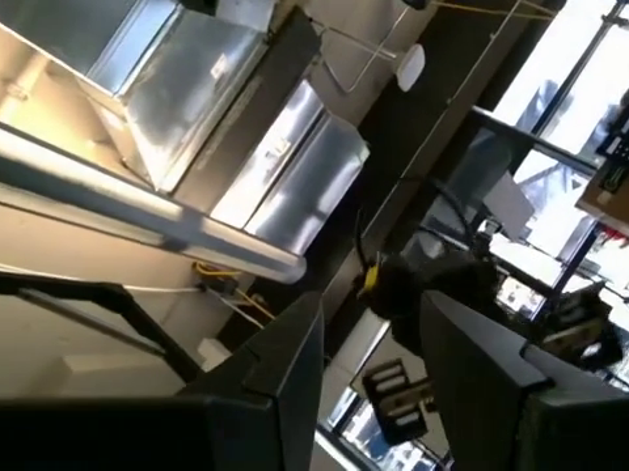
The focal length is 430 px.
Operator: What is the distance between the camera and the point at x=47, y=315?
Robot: 81.5 cm
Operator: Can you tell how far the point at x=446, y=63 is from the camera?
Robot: 380.4 cm
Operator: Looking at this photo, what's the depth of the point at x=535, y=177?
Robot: 352.0 cm
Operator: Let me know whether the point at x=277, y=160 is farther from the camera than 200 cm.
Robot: yes
